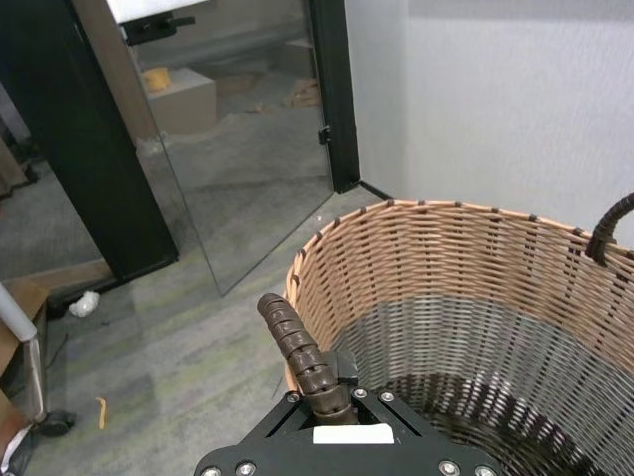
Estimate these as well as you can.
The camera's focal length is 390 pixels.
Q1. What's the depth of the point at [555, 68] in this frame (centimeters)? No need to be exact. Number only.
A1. 105

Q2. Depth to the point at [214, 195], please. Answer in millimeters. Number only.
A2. 1492

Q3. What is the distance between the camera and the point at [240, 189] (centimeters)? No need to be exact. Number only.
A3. 160

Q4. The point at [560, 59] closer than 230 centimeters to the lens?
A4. Yes

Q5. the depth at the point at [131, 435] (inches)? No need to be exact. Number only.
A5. 47

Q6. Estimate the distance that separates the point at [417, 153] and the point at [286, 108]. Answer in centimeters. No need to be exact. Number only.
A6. 59

